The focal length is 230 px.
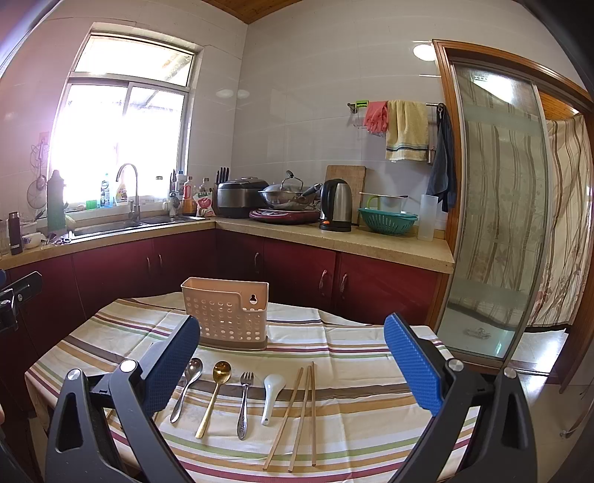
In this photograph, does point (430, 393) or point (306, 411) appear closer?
point (430, 393)

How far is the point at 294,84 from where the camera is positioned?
1.36m

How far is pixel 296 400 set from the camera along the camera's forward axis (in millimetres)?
342

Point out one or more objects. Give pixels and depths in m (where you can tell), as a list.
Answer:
- glass sliding door (494,223)
- white ceramic spoon (271,396): 0.334 m
- silver spoon (194,369): 0.374 m
- beige perforated utensil holder (227,316): 0.449 m

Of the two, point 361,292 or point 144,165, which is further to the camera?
point 144,165

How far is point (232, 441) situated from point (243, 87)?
231.7cm

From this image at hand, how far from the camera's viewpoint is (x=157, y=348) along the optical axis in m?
0.08

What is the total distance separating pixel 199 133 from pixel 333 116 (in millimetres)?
1062

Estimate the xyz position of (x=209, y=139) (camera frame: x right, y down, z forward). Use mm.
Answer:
(-668, -955, 1643)

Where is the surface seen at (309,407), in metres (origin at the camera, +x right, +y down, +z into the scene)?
(0.033, 0.262, 0.325)

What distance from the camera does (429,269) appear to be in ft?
2.01

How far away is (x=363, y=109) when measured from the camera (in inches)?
43.29

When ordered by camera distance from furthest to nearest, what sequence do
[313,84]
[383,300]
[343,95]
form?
[313,84], [343,95], [383,300]

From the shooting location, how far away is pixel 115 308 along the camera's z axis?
0.55 meters

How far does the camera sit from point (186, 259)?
1076 mm

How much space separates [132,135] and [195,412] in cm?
174.8

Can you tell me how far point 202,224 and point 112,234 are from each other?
48.7 cm

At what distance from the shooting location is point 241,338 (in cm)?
46.7
